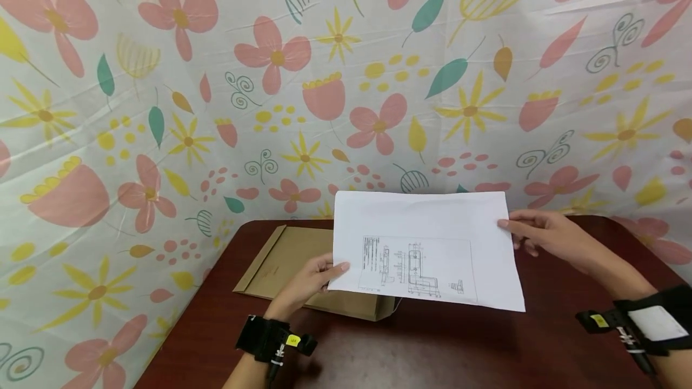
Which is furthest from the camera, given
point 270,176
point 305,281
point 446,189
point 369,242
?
point 270,176

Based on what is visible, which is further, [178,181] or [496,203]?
[178,181]

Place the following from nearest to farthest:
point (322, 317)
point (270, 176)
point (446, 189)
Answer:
point (322, 317), point (446, 189), point (270, 176)

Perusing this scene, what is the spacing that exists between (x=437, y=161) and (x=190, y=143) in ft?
1.87

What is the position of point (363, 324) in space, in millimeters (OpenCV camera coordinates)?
(53, 280, 498)

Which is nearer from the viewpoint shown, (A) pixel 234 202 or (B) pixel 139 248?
(B) pixel 139 248

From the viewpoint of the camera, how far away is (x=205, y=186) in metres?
0.66

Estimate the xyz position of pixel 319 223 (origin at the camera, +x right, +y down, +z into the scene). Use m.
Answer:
(-0.056, 0.101, 0.811)

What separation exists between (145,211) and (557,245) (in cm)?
65.3

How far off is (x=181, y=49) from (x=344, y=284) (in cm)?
57.9

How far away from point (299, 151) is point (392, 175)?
23.8cm

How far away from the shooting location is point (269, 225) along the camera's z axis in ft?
2.77

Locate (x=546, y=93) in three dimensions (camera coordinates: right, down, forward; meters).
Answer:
(0.344, -0.183, 0.419)

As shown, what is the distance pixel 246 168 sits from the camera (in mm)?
682

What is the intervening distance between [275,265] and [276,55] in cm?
52.0

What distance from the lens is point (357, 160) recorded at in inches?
24.20

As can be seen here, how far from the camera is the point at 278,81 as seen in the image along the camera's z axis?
520 mm

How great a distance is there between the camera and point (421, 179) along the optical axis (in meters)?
0.64

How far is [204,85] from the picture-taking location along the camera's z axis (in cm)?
53.3

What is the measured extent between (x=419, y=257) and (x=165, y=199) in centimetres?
50.3

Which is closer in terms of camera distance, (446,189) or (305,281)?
(305,281)

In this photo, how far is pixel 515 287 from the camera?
38.0cm

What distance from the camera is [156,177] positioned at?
0.50 metres
